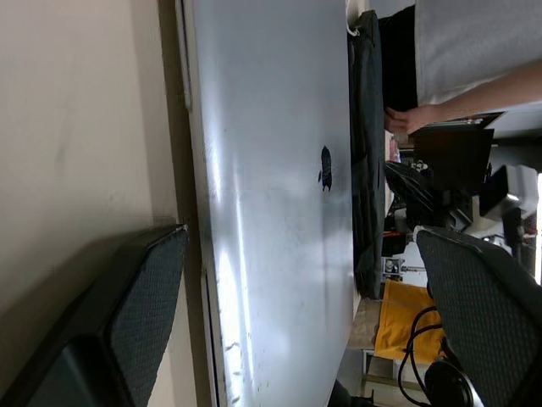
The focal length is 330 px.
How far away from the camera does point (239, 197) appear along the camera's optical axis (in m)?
0.102

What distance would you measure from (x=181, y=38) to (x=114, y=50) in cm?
1.8

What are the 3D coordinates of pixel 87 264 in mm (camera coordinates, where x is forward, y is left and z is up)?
(75, 42, -14)

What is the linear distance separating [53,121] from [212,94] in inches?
1.56

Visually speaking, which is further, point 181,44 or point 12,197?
point 181,44

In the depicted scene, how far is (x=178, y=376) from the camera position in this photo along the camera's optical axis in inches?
3.69

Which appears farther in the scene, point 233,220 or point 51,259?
point 233,220

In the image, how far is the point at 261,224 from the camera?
4.48 inches

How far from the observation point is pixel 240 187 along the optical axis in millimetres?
102

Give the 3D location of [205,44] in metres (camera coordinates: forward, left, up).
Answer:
(0.090, 0.019, 0.042)

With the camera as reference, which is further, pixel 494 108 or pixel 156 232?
pixel 494 108

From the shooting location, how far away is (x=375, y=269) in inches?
16.15

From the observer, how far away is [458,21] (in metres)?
0.805

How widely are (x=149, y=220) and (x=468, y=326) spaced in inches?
3.25

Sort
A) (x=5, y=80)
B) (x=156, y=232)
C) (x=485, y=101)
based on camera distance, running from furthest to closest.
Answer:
(x=485, y=101) > (x=156, y=232) > (x=5, y=80)

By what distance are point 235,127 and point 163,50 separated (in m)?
0.028

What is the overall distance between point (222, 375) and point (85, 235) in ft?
0.186

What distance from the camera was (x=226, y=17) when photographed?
95 millimetres

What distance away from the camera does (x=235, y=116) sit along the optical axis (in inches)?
3.92

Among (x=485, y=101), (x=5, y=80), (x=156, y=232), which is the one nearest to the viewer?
(x=5, y=80)

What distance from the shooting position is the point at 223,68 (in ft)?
0.311

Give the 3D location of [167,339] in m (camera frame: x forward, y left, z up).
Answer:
(0.082, 0.027, -0.034)

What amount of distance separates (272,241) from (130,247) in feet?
0.190
